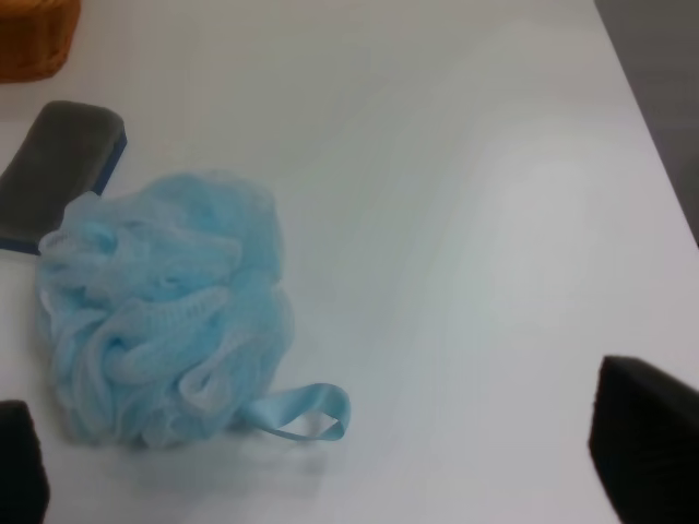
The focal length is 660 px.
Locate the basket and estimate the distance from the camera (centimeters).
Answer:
[32,38], 48.0 centimeters

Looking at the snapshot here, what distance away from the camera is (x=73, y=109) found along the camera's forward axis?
18.84 inches

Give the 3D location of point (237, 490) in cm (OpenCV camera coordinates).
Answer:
(-6.1, 11.6, 34.6)

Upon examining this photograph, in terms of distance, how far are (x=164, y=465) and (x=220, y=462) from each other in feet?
0.09

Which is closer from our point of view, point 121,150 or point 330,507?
point 330,507

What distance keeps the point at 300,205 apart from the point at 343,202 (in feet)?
0.10

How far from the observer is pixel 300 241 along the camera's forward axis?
45.1cm

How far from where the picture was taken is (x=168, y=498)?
0.34m

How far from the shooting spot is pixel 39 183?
435 millimetres

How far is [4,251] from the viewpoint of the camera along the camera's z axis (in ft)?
1.40

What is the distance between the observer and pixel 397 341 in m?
0.41

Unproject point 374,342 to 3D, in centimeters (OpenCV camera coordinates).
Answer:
(1.1, 4.7, 40.8)

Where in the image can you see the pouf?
(164, 310)

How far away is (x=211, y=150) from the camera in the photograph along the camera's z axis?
1.622 feet

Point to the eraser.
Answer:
[55,170]

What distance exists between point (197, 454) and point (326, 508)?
2.90 inches

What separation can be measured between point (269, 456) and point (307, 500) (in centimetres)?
3.1

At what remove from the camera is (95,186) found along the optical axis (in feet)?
1.45

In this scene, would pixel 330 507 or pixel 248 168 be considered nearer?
pixel 330 507
